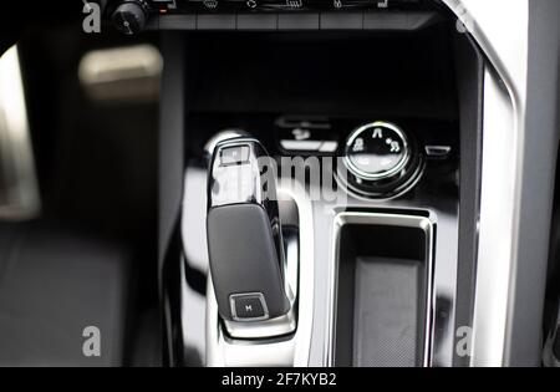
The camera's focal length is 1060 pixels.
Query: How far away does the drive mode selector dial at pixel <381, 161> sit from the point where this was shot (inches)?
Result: 26.2
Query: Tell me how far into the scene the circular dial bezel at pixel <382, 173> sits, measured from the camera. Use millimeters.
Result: 664
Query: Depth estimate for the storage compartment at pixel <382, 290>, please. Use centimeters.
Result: 68.3
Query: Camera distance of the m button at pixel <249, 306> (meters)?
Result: 0.612
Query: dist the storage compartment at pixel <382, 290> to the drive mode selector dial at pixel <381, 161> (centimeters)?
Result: 8.4
